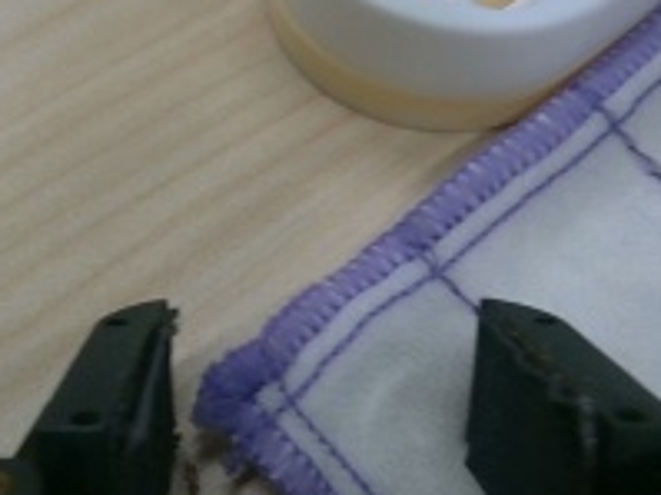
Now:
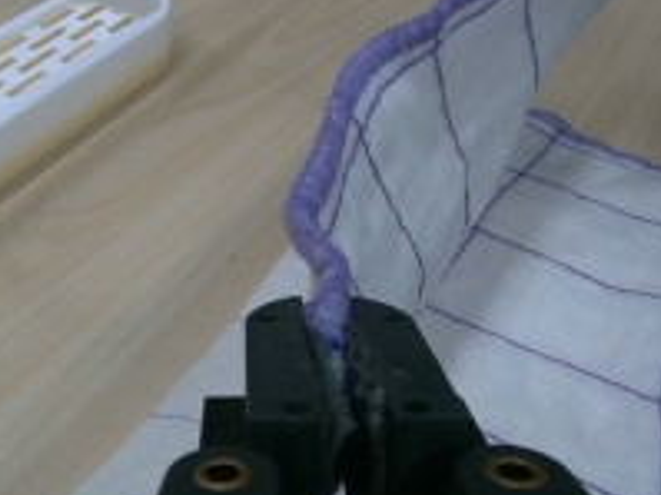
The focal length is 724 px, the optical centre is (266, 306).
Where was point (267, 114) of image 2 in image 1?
out of view
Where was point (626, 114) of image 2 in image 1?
out of view
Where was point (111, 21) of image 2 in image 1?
out of view
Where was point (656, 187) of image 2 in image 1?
out of view
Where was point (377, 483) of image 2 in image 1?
on the gripper
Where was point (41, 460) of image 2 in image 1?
out of view
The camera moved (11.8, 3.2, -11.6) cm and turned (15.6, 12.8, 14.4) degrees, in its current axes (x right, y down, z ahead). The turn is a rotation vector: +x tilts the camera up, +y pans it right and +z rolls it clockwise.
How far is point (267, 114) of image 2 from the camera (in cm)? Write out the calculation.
Match in image 1: out of view, so can't triangulate
Estimated depth ≈ 31.2 cm
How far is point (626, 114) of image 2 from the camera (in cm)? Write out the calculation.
Match in image 1: out of view, so can't triangulate
Estimated depth ≈ 33.1 cm
